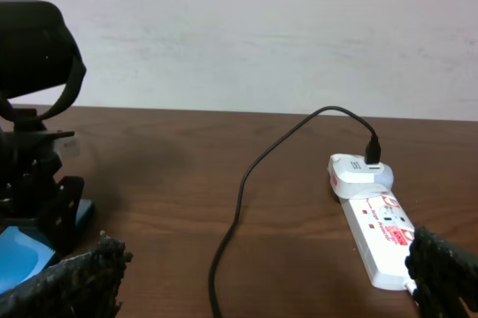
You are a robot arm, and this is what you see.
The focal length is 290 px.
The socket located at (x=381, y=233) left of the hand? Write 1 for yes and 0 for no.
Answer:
0
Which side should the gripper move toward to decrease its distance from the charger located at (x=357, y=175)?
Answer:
right
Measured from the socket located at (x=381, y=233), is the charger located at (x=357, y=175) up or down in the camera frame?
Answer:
up
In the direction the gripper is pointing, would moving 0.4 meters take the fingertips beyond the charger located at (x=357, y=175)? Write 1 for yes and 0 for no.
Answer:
1
